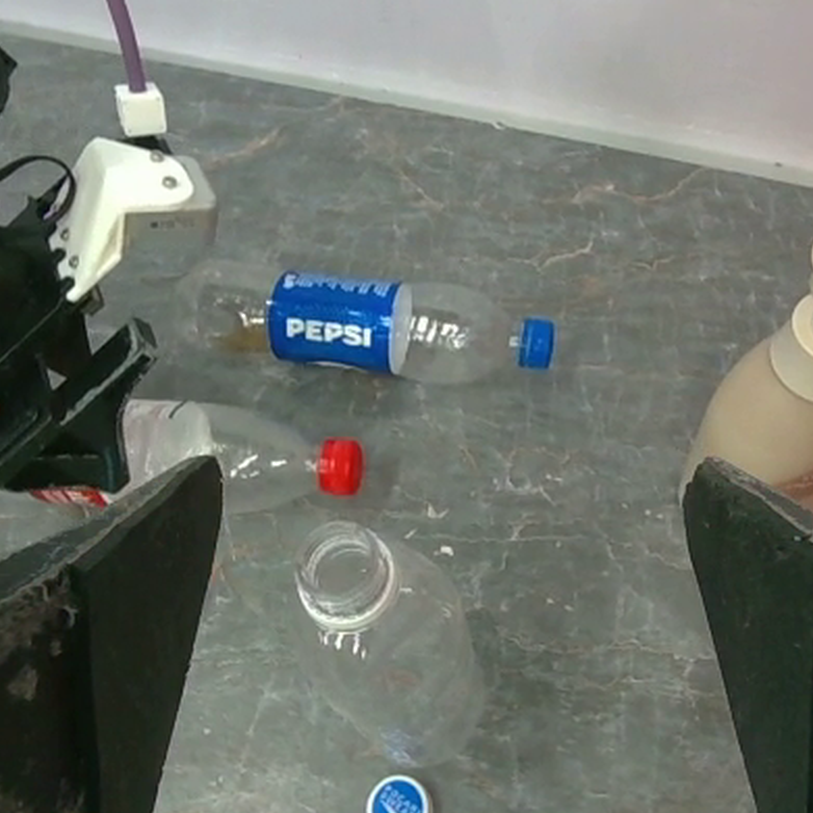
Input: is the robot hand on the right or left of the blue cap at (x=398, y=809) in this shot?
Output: right
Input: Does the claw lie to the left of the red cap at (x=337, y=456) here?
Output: Nope.
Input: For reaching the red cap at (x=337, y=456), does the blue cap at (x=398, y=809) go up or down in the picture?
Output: up
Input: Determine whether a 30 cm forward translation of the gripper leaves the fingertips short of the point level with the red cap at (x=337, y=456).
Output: Nope.
